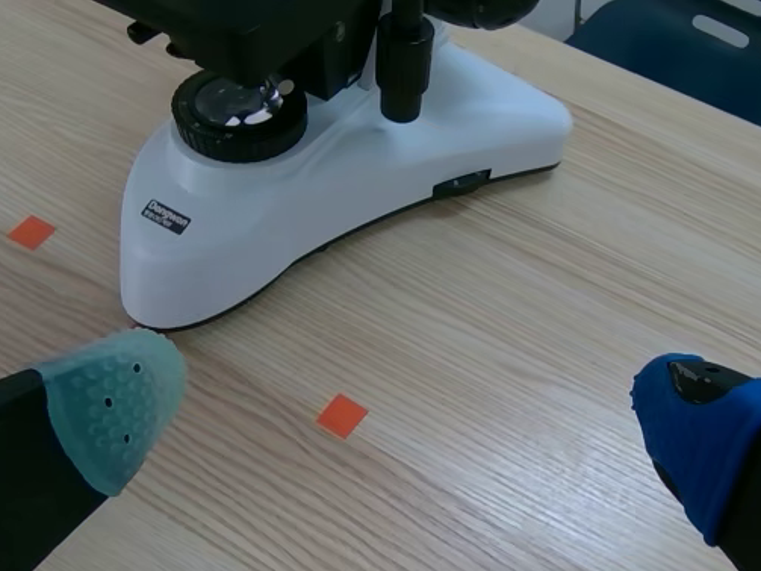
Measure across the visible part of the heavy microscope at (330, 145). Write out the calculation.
Real span ≈ 26.1 cm
Opposite edges: (134, 164), (570, 123)
Span in the image = √((570 − 134)² + (164 − 123)²) = 438 px
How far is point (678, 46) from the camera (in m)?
1.06
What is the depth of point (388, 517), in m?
0.28
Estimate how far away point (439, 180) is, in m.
0.36
